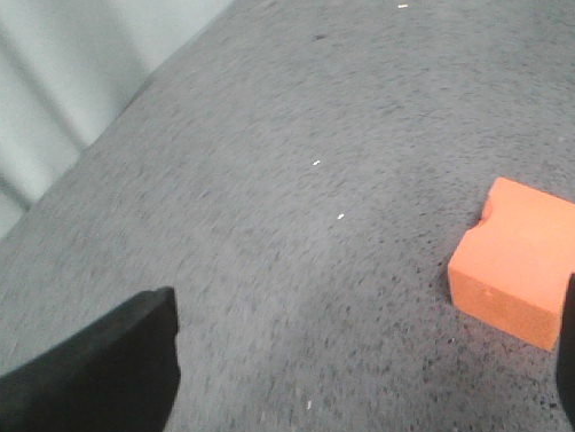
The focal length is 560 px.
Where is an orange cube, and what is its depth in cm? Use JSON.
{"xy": [513, 264], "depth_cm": 28.5}
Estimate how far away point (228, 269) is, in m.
0.374
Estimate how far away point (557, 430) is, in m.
0.296
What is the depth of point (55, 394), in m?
0.075
